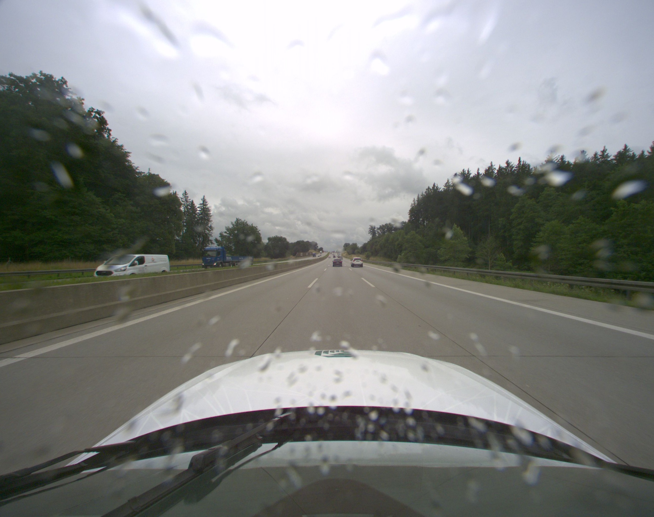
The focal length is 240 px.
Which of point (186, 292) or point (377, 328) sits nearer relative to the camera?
point (377, 328)

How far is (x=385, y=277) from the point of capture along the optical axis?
18.9 meters

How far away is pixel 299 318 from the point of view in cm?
633

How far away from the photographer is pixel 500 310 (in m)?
6.99

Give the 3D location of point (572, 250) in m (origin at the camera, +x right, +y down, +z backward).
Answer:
(36.90, -1.02, -37.48)

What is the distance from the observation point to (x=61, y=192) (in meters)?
35.4

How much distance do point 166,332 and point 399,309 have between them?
19.3 feet

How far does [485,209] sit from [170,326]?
293 feet

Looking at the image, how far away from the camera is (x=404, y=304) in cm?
805

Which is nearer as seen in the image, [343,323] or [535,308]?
[343,323]

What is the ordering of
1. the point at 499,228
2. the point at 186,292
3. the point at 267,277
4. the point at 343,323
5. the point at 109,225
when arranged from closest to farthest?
the point at 343,323 < the point at 186,292 < the point at 267,277 < the point at 109,225 < the point at 499,228

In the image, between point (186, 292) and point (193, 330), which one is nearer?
point (193, 330)

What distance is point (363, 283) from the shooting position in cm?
1470

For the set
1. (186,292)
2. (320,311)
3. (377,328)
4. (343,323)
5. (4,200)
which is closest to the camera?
(377,328)

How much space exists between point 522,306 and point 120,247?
52.1 meters

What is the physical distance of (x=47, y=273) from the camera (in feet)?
67.2

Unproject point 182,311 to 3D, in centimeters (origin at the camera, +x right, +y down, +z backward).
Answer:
(-447, 160, -735)

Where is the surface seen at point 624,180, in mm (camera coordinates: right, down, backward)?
(56689, -14595, -47303)

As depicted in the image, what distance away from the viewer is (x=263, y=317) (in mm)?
6380

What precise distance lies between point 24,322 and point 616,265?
1830 inches

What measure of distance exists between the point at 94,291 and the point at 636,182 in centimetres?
7955

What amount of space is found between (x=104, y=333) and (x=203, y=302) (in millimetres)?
3704

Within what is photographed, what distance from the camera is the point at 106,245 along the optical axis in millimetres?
38435
